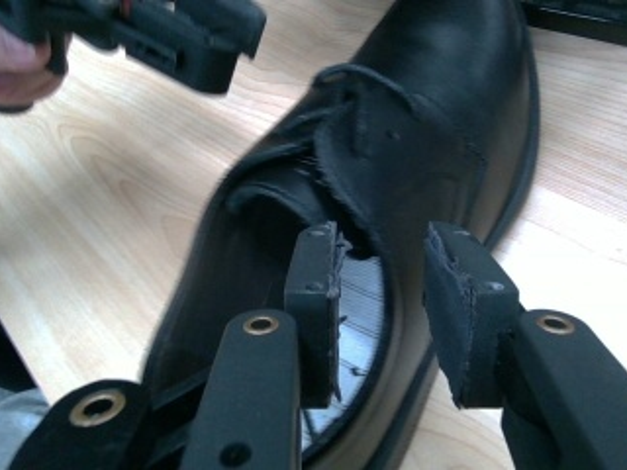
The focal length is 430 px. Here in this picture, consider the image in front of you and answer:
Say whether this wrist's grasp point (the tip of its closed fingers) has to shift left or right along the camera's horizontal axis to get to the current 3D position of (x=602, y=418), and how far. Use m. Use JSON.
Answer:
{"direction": "right", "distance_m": 0.016}

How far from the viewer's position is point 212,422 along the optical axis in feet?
0.173

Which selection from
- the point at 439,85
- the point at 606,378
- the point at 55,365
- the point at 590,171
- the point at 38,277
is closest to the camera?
the point at 606,378

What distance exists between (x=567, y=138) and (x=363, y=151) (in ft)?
0.480

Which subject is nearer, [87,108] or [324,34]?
[324,34]

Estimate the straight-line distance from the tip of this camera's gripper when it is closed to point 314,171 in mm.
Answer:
29

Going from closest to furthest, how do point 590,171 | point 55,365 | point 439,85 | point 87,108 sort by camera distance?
point 439,85 → point 590,171 → point 55,365 → point 87,108

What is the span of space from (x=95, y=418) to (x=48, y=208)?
1.127 ft

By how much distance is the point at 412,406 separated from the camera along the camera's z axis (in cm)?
16.8

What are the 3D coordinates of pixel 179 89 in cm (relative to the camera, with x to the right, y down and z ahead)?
(-10.5, -11.5, 34.5)

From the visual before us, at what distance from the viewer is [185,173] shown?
0.994ft

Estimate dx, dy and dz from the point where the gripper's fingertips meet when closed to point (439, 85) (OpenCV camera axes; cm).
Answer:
(3.2, -6.5, 5.2)

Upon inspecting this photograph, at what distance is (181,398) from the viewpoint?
0.065 metres

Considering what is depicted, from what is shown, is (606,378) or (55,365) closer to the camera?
(606,378)

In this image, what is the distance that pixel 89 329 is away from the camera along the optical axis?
279 millimetres

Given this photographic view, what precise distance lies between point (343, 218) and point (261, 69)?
243mm

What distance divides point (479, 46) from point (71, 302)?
0.947 ft

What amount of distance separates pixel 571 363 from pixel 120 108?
0.384 m

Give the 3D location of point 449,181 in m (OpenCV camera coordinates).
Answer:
(0.048, -0.019, 0.146)

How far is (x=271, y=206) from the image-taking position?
4.71 inches

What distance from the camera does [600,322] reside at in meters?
0.167

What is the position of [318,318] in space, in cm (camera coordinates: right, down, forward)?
(0.1, 1.4, 7.4)

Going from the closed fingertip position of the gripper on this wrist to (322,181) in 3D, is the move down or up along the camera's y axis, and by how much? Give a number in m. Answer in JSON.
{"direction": "up", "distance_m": 0.020}

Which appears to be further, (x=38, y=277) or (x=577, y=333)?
(x=38, y=277)

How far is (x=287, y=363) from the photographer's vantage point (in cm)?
6.2

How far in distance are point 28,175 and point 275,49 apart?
0.236 m

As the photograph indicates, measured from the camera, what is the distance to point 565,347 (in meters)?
0.060
